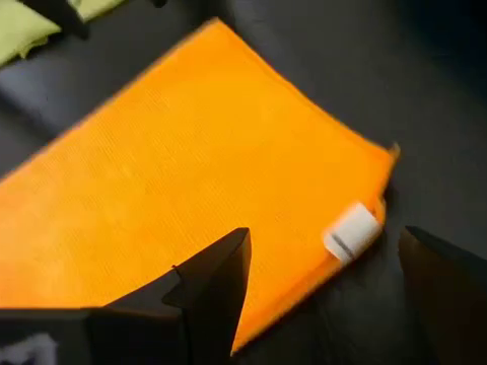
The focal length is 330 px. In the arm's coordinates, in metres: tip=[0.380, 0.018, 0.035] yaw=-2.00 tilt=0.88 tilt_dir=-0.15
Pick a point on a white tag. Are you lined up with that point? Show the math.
White tag: at (352, 232)
Where the gripper would land if lowered straight down: (337, 258)
Error right in the picture: about 0.008 m
Error up in the picture: about 0.008 m
Picture right, in the arm's axes = (cos(yaw), sin(yaw)) = (cos(-2.00), sin(-2.00)) = (-0.416, -0.909)
Picture up, in the arm's axes = (-sin(yaw), cos(yaw)) = (0.909, -0.416)
Move = error right * picture right + error up * picture up = 0.008 * (-0.416, -0.909) + 0.008 * (0.909, -0.416) = (0.004, -0.011) m
New position = tip + move = (0.380, 0.018) + (0.004, -0.011) = (0.384, 0.007) m
Length of the move = sqrt(0.004^2 + (-0.011)^2) = 0.012 m
Lined up (within 0.02 m)? 0.012 < 0.02, so yes
